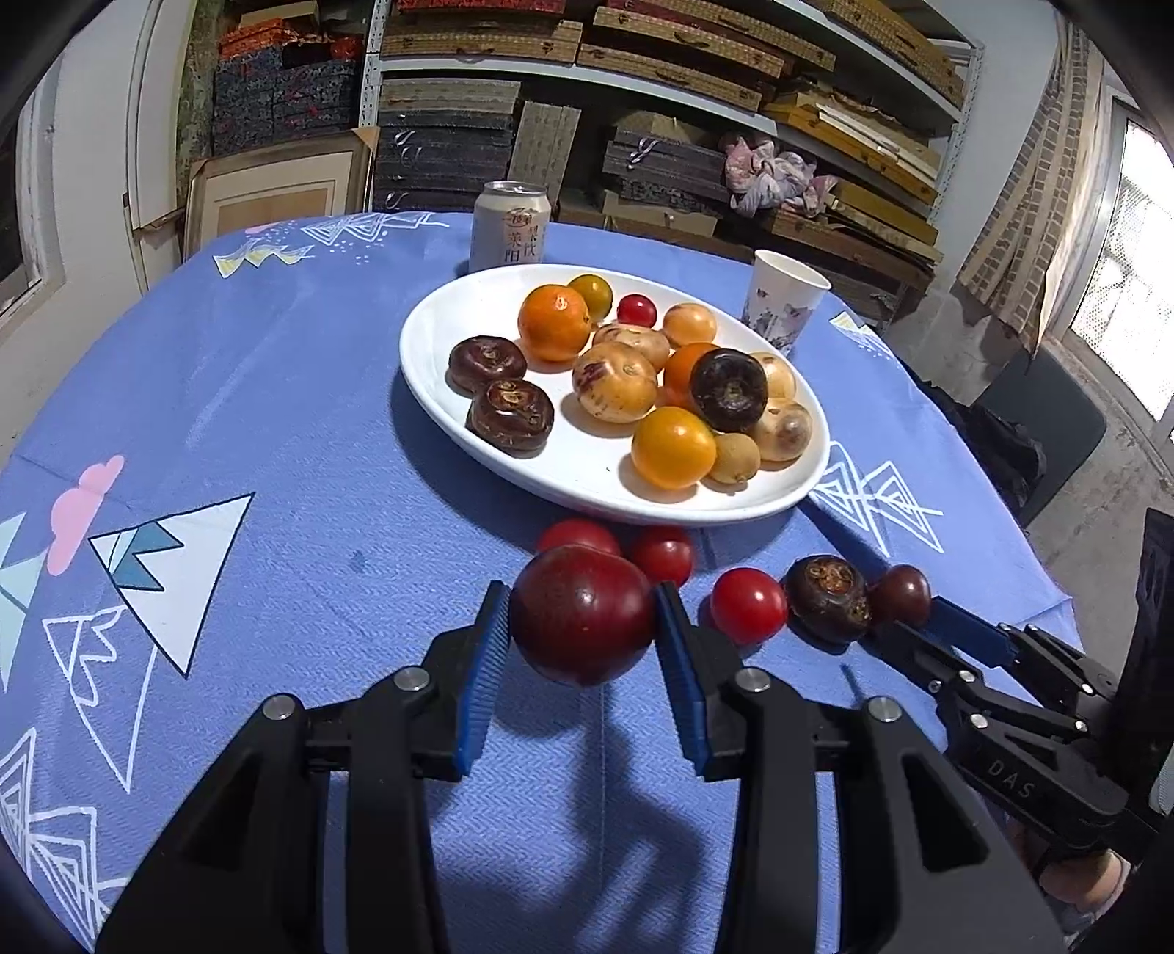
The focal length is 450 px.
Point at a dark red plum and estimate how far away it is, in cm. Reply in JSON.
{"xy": [582, 615], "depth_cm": 10.1}
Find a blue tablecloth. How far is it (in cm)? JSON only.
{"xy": [294, 412], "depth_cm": 21.4}
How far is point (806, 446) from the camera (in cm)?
22.9
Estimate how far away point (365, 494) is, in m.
0.188
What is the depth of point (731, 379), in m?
0.213
